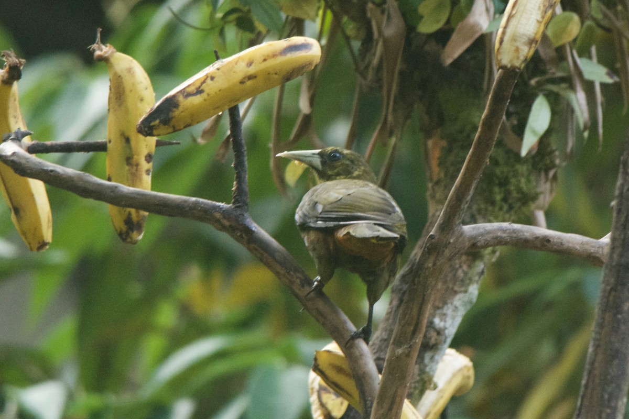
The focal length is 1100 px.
point-to-point distance the perched bird seen at [349, 222]–the thin twig seen at [76, 147]:
29 cm.
the hanging banana seen at [126, 135] z-depth:
104 cm.
deeper object, the perched bird vs the spot at [511, 25]:
The perched bird.
camera-to-spot at [517, 207] distance:
128 cm.
